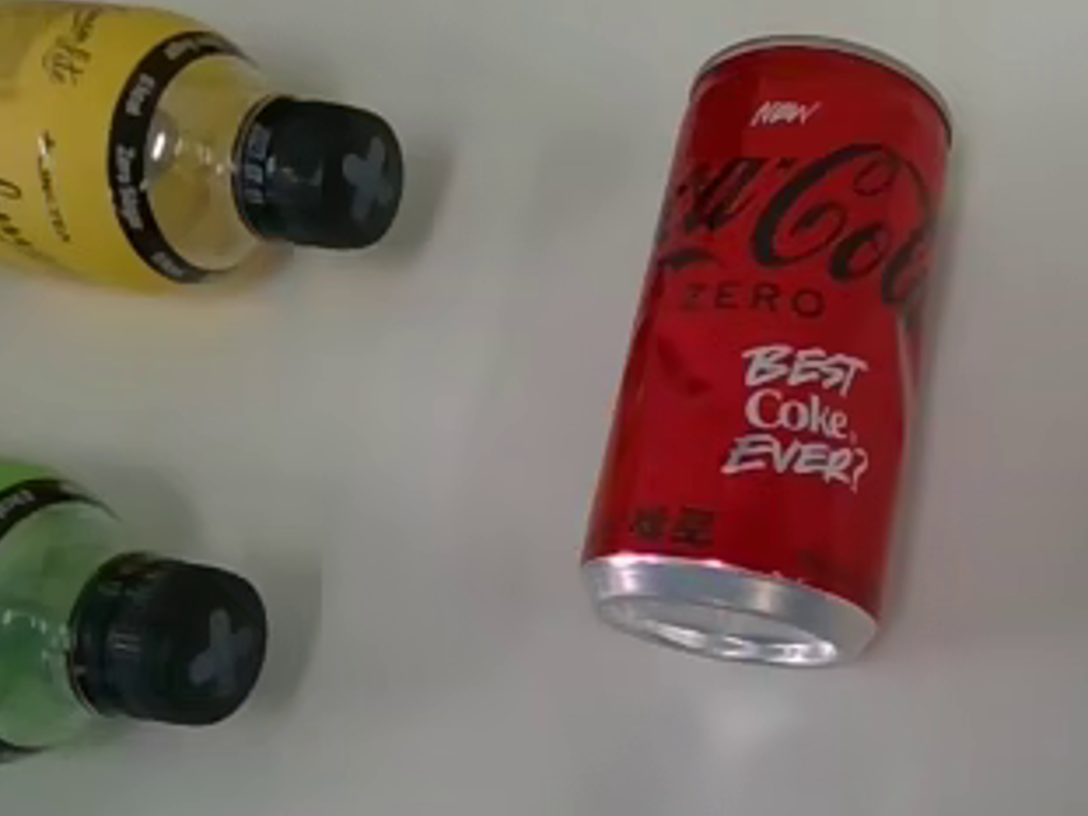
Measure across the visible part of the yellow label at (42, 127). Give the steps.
Real size ≈ 5.7 cm
Opposite edges: (27, 264), (56, 3)
Apparent size = sqrt((56 - 27)^2 + (264 - 3)^2) = 263 px
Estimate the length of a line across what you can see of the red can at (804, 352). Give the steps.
Real size ≈ 5.1 cm
Opposite edges: (634, 324), (917, 372)
Apparent size = sqrt((917 - 634)^2 + (372 - 324)^2) = 287 px
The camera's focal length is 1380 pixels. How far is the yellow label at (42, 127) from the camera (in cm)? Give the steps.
Depth = focal length * real size / apparent size = 1380 * 5.7 / 263 = 29.9 cm
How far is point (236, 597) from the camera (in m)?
0.261
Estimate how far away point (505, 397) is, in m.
0.300
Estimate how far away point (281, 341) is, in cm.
32.3
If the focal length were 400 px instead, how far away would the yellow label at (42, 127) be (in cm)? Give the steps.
Depth = focal length * real size / apparent size = 400 * 5.7 / 263 = 8.7 cm
